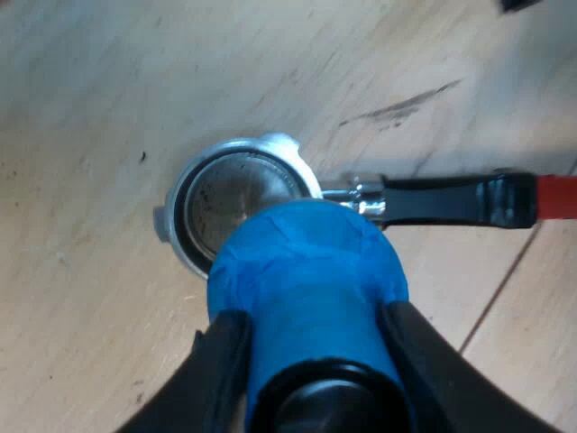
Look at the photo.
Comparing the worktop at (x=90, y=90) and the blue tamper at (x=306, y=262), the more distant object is the worktop.
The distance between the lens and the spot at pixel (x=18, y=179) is 0.220 metres.
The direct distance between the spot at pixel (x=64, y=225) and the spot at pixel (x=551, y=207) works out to 0.210 metres.
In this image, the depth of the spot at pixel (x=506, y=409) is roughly 0.080 metres.
